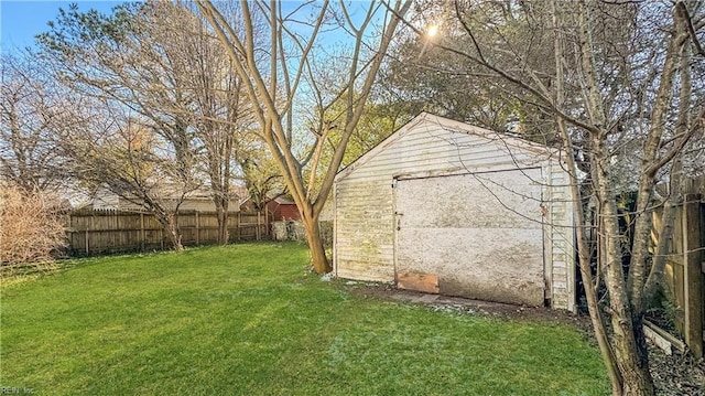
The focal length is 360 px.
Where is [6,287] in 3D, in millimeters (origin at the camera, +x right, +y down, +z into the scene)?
(-5962, 1536, 6129)

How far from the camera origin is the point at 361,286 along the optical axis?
611 centimetres

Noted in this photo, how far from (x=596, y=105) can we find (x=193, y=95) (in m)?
12.6

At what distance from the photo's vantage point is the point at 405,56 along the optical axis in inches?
292

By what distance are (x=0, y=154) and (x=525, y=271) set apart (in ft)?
43.7

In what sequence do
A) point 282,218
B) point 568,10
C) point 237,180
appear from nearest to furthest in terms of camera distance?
point 568,10, point 237,180, point 282,218

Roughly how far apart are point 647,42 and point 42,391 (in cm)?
515

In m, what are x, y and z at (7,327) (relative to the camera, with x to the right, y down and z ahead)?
(-4.00, 1.49, 4.12)

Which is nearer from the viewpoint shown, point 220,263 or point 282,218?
point 220,263

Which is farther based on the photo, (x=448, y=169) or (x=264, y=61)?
(x=264, y=61)

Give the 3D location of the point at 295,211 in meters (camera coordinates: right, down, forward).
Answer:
(-3.48, 0.81, 21.88)

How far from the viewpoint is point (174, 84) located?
11672 mm

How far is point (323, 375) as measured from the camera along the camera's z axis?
2.84 m

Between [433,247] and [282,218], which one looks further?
[282,218]

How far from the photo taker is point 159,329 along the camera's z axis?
13.1 feet

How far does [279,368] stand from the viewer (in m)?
2.97

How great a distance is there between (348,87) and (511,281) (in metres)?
4.84

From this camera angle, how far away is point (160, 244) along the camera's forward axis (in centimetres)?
1232

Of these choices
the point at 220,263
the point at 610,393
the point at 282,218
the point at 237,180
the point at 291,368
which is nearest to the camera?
the point at 610,393

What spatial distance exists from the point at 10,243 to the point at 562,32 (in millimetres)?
9233

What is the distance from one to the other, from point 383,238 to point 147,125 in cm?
955

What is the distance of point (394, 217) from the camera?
6.01 metres

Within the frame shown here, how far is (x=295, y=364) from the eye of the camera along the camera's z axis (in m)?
3.05
